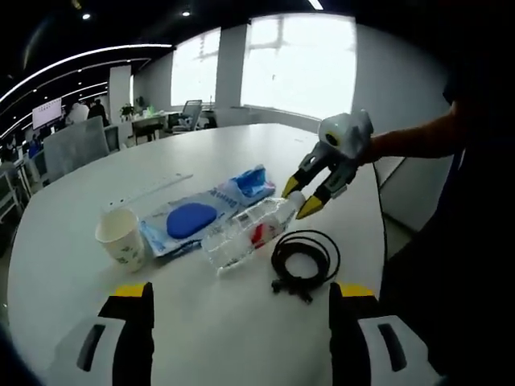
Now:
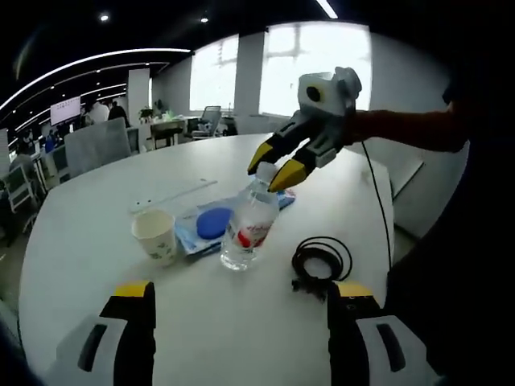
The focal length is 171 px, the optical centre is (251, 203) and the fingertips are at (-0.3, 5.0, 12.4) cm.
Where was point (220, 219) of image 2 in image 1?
[191, 215]
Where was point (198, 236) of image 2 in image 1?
[168, 236]
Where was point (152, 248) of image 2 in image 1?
[117, 253]
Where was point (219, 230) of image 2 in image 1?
[190, 228]
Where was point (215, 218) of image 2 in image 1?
[186, 215]
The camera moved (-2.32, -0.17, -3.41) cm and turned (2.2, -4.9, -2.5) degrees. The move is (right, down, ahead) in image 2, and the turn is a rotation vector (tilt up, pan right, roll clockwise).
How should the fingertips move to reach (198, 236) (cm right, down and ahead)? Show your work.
Same point in image 1: (168, 236)
Lens distortion: too large to triangulate
Depth ~ 31.5 cm
Right of the camera ~ -10.3 cm
Down from the camera ~ 6.4 cm
Offset = (right, down, depth) - fingertips = (-10.3, 6.4, 31.5) - (-0.3, 5.0, 12.4) = (-10.0, 1.4, 19.1) cm
Would the fingertips close on that exact spot? no
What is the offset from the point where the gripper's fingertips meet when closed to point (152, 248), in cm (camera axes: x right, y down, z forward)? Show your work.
Same point in image 1: (117, 253)
Lens distortion: too large to triangulate
Depth ~ 23.5 cm
Right of the camera ~ -16.0 cm
Down from the camera ~ 7.3 cm
Offset = (right, down, depth) - fingertips = (-16.0, 7.3, 23.5) - (-0.3, 5.0, 12.4) = (-15.7, 2.3, 11.1) cm
Would the fingertips close on that exact spot? no
